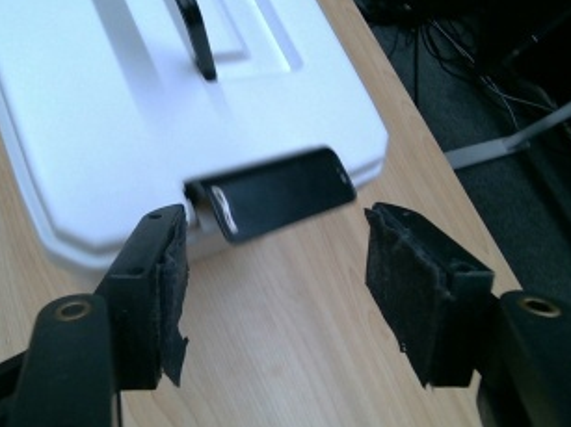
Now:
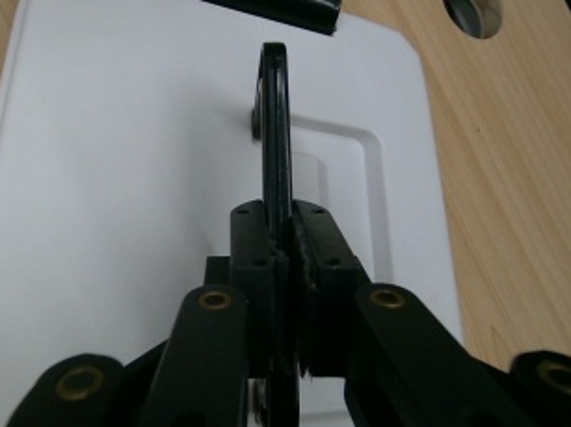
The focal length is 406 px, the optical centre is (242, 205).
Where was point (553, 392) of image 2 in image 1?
on the gripper
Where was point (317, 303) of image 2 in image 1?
on the gripper
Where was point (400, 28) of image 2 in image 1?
hidden
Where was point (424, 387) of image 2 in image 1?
on the gripper
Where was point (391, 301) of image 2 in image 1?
on the gripper
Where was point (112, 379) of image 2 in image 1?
on the gripper
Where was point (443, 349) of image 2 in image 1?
on the gripper
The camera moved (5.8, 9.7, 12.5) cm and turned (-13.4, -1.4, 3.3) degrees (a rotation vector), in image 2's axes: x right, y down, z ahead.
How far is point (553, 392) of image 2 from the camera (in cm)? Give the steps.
Match in image 1: it moves with the camera, so can't triangulate
Depth by eye ≈ 5.3 cm
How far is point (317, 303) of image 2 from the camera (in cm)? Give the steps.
Match in image 1: it moves with the camera, so can't triangulate
Depth by eye ≈ 7.6 cm
